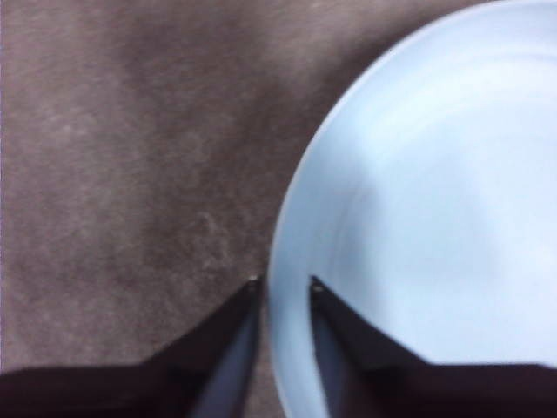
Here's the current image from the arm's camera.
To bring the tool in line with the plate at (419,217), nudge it right.
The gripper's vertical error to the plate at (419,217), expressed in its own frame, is 0.013 metres up.
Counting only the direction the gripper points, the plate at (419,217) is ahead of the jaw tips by 0.035 metres.
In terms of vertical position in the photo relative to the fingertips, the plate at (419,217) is further up.
